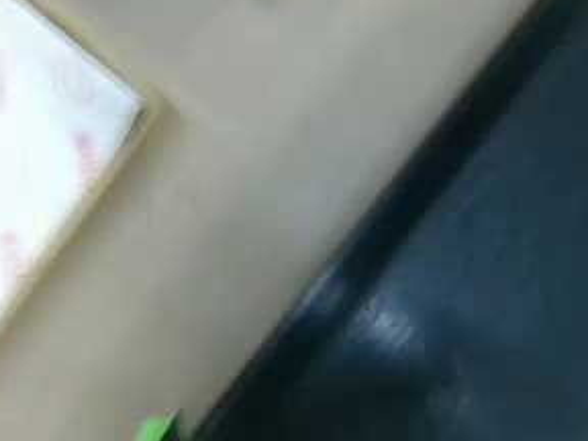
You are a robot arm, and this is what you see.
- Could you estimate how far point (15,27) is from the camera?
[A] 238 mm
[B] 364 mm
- [A]
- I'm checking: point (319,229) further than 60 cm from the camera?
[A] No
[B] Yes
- [A]
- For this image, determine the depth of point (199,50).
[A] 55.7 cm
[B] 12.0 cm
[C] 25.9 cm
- [C]
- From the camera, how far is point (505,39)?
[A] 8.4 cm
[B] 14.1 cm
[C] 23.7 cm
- [C]
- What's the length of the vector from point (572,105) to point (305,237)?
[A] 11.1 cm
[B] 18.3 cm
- [A]
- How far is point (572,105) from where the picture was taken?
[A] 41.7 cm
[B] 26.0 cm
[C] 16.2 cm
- [B]
